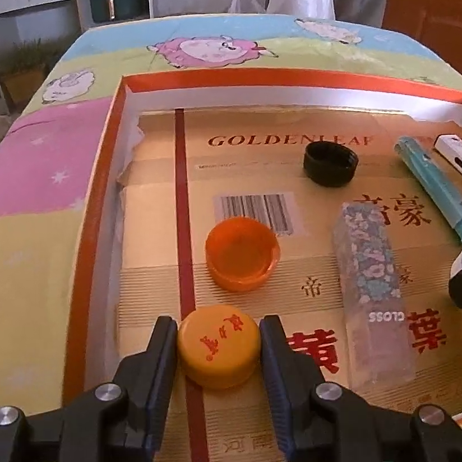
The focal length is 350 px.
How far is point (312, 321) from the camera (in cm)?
13.4
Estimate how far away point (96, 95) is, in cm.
26.1
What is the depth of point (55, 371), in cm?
11.8
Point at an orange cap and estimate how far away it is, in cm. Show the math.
Location: (241, 258)
Endpoints: (242, 216), (242, 292)
Size in the image = 292 - 216 = 76 px
Real size ≈ 3.2 cm
Distance = focal length · real size / size in the image = 350 · 3.2 / 76 = 14.7 cm
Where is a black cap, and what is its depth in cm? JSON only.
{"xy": [329, 163], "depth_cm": 16.9}
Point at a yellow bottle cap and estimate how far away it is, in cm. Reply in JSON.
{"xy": [218, 353], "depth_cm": 10.9}
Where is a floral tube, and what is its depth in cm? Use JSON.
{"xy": [373, 294], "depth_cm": 11.8}
